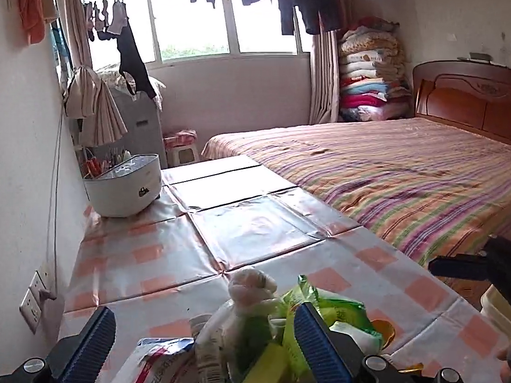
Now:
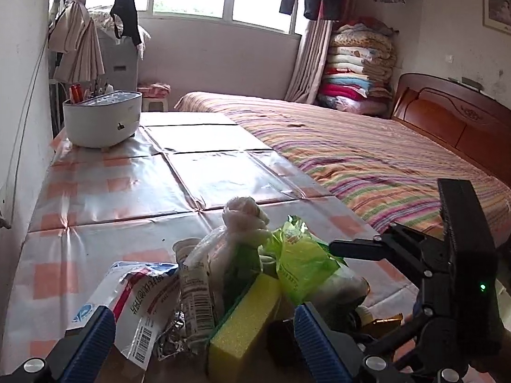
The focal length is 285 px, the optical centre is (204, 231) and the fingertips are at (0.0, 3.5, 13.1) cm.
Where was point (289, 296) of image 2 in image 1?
[294, 365]
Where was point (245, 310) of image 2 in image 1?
[255, 380]
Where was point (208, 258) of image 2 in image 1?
[221, 332]
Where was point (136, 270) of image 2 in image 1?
[153, 351]
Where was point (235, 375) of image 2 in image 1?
out of view
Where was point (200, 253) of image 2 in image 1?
[209, 330]
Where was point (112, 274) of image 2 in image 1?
[135, 354]
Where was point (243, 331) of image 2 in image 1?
out of view
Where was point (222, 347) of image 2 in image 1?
out of view
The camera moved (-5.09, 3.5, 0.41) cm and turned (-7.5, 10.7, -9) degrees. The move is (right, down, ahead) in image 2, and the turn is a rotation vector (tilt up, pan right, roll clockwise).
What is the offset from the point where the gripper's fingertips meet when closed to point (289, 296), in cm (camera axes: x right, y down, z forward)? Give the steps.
Match in image 1: (294, 365)
Lens distortion: significant, but it mostly cancels in the depth
Corrected for the turn = (294, 365) rotated by (7.5, -10.7, 9) degrees = (218, 326)
Parallax in x = 218 - 289 = -71 px
Pixels from centre = 218 - 204 = 14 px
Depth = (focal length · move right - pixels from centre · move ahead) / parallax = (285 · (-5.09) - 14 · 0.41) / (-71) = (-1450.65 - 5.74) / (-71) = -1456.39 / (-71) = 20.5 cm
Right of the camera ≈ 6.4 cm
Down from the camera ≈ 4.9 cm
Offset = (right, down, depth) - fingertips = (6.4, 4.9, 20.5) - (0.0, 3.5, 13.1) = (6.4, 1.4, 7.4) cm
Between the fingers? no
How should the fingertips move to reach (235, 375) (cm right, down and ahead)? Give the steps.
Match in image 1: out of view, so can't triangulate
Estimated depth ≈ 18.7 cm
Right of the camera ≈ 2.2 cm
Down from the camera ≈ 10.4 cm
Offset = (right, down, depth) - fingertips = (2.2, 10.4, 18.7) - (0.0, 3.5, 13.1) = (2.2, 6.9, 5.6) cm
Between the fingers? no
